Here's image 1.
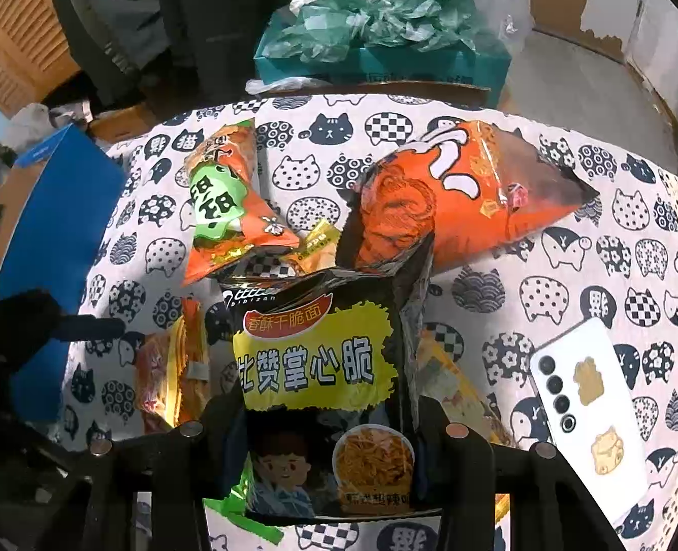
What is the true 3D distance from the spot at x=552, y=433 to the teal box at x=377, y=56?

about 427 mm

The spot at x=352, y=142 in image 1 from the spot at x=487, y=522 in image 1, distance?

about 269 mm

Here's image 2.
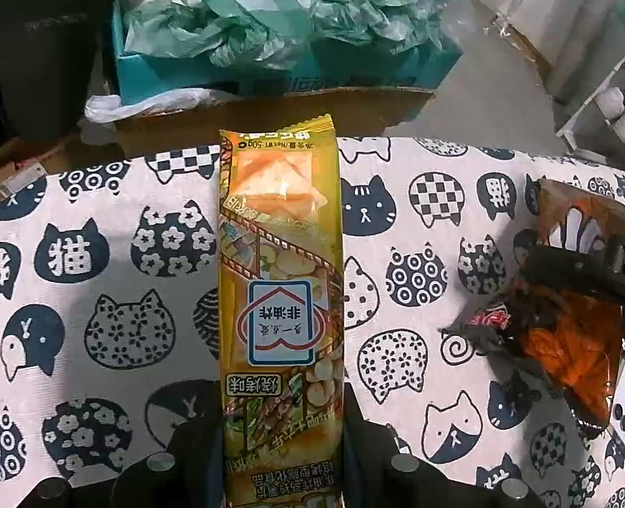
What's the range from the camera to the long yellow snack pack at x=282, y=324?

about 98 mm

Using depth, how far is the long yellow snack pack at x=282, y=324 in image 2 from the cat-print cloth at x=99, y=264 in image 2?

about 111 mm

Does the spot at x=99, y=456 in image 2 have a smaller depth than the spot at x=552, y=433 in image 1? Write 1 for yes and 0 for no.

1

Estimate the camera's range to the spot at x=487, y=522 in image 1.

about 43 mm

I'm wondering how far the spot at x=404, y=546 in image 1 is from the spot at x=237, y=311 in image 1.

about 175 mm

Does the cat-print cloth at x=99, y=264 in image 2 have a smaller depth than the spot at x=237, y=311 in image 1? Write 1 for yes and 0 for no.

0

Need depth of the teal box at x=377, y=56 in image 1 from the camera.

about 325 mm

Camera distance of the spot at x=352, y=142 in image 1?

about 255 mm

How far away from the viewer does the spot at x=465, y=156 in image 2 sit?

about 229 mm

